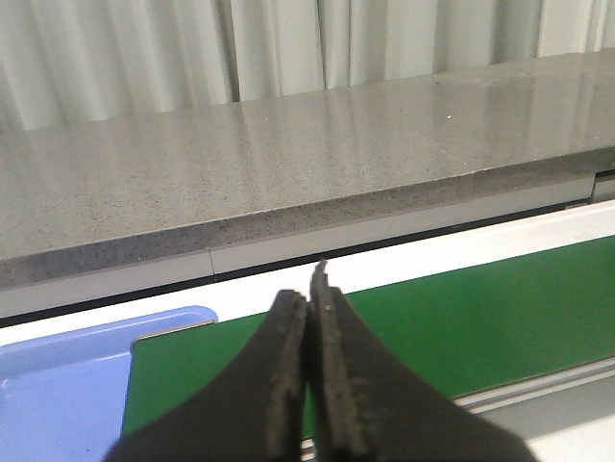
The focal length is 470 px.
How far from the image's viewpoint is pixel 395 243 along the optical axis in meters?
0.687

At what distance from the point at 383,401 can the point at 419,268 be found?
1.874 feet

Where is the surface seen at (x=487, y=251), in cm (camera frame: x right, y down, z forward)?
(24.2, 5.7, 63.8)

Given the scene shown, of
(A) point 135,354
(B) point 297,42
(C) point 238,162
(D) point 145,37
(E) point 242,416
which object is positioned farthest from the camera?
(B) point 297,42

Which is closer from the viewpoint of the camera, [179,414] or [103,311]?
[179,414]

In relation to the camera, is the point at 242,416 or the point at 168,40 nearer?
the point at 242,416

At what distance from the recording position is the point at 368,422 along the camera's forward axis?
0.210 ft

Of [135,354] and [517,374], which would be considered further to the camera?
[135,354]

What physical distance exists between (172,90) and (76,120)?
0.233m

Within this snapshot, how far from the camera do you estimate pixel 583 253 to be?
48.8 centimetres

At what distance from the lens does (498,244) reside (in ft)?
2.130

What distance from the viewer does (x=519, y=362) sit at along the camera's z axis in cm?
38.2

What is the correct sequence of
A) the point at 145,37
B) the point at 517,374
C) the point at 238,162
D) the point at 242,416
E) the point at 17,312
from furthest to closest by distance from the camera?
the point at 145,37 → the point at 238,162 → the point at 17,312 → the point at 517,374 → the point at 242,416

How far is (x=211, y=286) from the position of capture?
0.636 m

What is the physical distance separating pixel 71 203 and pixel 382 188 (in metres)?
0.450

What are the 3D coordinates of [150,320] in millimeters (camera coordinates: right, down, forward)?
(-178, 125, 536)

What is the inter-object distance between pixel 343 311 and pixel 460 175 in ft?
1.928

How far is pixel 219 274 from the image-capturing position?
25.53 inches

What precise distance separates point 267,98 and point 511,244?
72.9 centimetres

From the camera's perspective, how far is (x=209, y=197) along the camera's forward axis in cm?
66.6

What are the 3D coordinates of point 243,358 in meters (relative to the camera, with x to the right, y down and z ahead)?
(-0.011, 0.026, 0.083)

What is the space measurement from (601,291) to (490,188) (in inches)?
10.23

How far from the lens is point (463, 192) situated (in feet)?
2.180
